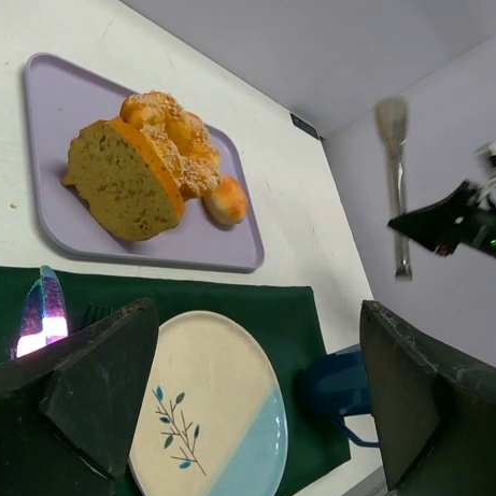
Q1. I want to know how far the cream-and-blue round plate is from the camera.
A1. That's 39.7 cm.

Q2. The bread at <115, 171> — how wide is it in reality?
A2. That'd be about 11.0 cm.

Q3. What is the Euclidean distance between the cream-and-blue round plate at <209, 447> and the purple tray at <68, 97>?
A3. Estimated: 38.2 cm.

